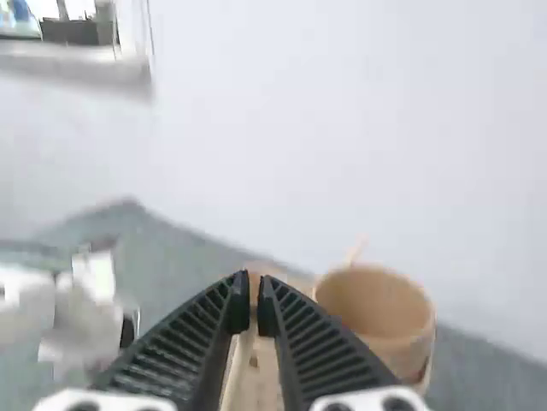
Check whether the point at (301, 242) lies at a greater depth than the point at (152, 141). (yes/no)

No.

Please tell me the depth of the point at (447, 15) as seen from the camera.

39.0 centimetres.

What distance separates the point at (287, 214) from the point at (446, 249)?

22.9 centimetres.

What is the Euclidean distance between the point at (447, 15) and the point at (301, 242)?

35.0 centimetres.

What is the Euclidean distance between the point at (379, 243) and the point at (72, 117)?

65.0 centimetres.

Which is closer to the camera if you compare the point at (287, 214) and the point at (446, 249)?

The point at (446, 249).

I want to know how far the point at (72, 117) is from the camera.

77.7 centimetres.

